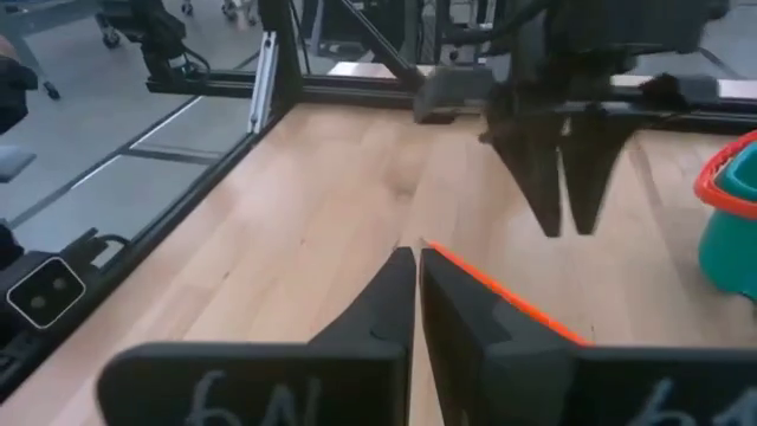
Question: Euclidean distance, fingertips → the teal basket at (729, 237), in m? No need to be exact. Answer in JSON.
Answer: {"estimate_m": 0.31}

